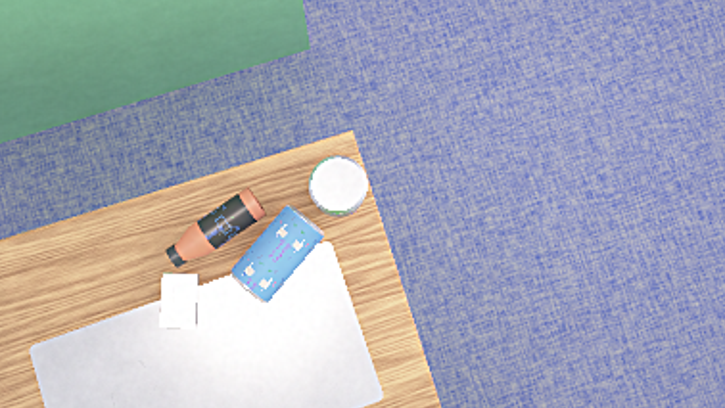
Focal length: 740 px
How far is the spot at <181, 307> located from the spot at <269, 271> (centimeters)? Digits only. 14.3
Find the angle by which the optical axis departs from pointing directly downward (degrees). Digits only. 4
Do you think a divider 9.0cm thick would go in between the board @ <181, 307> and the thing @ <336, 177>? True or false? true
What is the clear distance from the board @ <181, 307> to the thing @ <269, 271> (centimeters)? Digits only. 5.1
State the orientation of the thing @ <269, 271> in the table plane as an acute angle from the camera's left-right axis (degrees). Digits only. 50
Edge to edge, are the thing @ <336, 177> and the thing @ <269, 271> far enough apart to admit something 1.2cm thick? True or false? true
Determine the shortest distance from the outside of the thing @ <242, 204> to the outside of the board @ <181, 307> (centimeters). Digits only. 1.0
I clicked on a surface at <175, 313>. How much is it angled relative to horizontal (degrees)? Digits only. 1
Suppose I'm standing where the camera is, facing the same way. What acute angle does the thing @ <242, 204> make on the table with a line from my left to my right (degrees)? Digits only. 35
